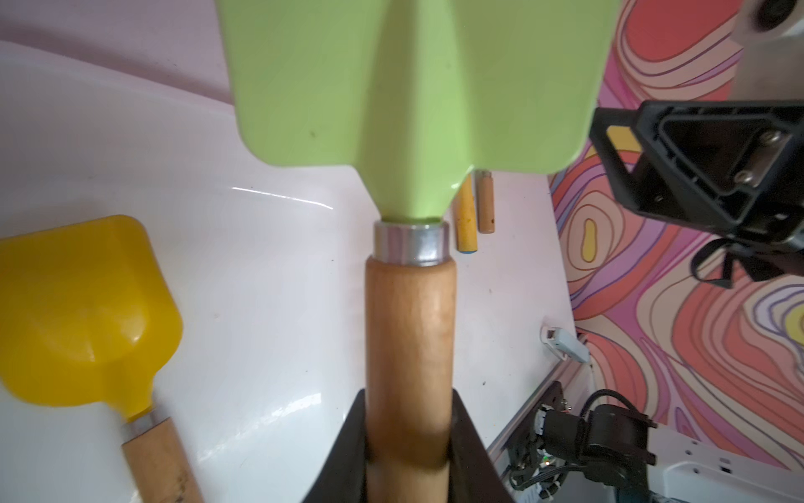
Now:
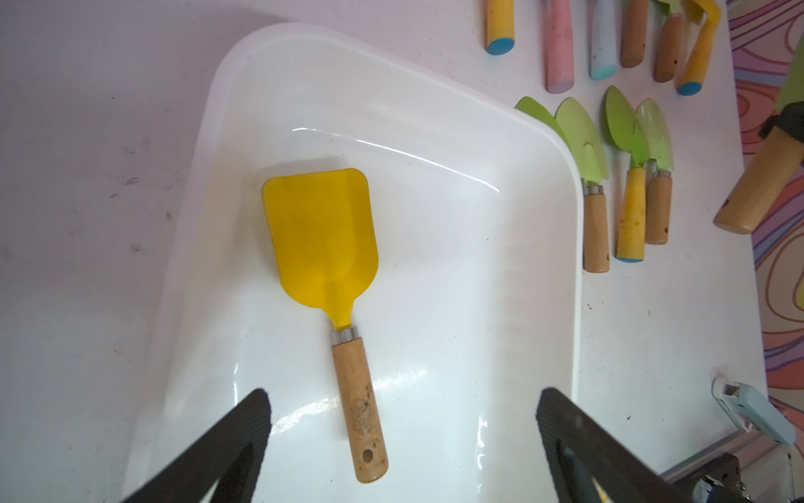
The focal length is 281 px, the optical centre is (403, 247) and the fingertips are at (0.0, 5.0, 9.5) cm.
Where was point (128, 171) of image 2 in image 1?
out of view
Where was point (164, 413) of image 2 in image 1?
out of view
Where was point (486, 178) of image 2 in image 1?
[315, 198]
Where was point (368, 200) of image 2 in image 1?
[151, 253]
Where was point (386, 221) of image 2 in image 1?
[195, 265]
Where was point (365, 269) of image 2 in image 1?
[165, 333]
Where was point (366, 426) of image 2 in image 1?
out of view
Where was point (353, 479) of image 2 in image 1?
out of view
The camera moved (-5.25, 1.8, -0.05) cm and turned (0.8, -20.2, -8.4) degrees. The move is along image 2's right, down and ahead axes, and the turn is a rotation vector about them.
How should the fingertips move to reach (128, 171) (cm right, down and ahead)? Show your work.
Same point in image 1: out of view, so can't triangulate
Estimated depth ≈ 16.6 cm
Right of the camera ≈ -16.3 cm
Down from the camera ≈ -4.2 cm
Offset = (right, down, depth) - fingertips = (-16.3, -4.2, 16.6) - (0.0, 5.0, 9.5) = (-16.3, -9.2, 7.1) cm
Between the fingers? no
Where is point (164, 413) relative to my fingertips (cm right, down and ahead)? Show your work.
Same point in image 1: out of view, so can't triangulate
Estimated depth ≈ 11.3 cm
Right of the camera ≈ -9.7 cm
Down from the camera ≈ 6.2 cm
Offset = (right, down, depth) - fingertips = (-9.7, 6.2, 11.3) - (0.0, 5.0, 9.5) = (-9.7, 1.2, 1.8) cm
Between the fingers? no
